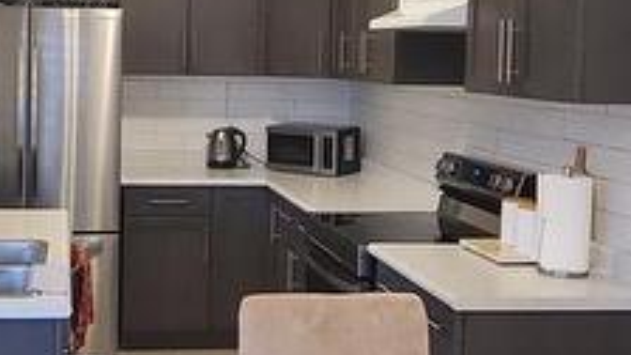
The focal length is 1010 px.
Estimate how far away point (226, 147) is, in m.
5.453
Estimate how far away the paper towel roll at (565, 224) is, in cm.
293.9
